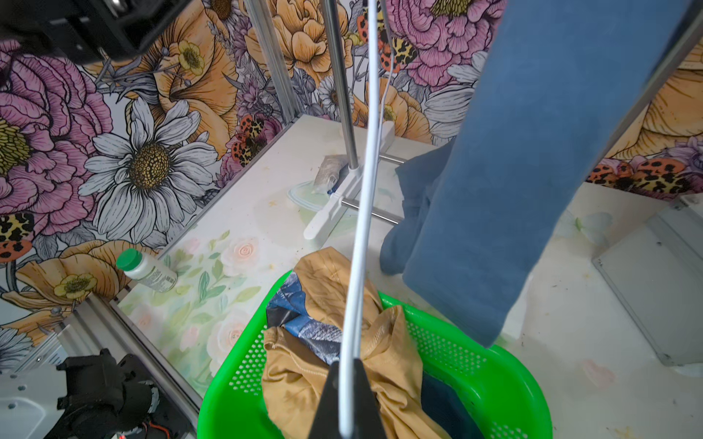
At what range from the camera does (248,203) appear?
24.77 inches

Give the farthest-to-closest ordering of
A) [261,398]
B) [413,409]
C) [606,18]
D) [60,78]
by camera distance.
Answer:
[60,78], [261,398], [413,409], [606,18]

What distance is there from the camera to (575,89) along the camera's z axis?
0.08 meters

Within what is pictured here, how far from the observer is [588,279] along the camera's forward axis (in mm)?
419

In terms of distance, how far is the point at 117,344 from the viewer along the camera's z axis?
47.8 centimetres

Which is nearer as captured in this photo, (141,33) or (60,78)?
(141,33)

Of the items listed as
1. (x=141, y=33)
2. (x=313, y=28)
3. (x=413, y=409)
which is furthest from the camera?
(x=313, y=28)

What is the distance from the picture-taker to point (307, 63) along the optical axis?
71.3 centimetres

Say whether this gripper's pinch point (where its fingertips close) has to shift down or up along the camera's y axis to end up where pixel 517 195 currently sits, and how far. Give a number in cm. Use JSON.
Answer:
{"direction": "up", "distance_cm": 6.5}

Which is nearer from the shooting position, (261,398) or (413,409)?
(413,409)

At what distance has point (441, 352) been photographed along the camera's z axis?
0.36m

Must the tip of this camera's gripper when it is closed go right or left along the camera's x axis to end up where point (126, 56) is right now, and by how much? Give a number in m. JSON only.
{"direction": "left", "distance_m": 0.111}

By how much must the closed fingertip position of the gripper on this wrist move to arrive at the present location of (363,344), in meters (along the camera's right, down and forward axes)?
(0.021, 0.077, 0.198)

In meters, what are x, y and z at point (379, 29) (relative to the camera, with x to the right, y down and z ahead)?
(0.076, -0.415, 0.545)

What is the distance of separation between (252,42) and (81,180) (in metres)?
0.51

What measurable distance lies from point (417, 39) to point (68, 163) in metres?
0.72

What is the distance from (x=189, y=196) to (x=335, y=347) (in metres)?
0.60

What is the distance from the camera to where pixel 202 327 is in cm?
47.1

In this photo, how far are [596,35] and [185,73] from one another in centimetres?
72.4

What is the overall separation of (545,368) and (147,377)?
0.65 meters

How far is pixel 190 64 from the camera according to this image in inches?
22.54

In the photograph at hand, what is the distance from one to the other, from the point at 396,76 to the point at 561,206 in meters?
0.60

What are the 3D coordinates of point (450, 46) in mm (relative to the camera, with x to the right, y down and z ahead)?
(213, -345, 497)

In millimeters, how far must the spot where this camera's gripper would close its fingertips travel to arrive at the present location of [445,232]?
93

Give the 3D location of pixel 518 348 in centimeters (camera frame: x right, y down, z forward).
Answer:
(27.1, 17.2, 38.3)

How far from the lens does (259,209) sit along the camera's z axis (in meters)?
0.61
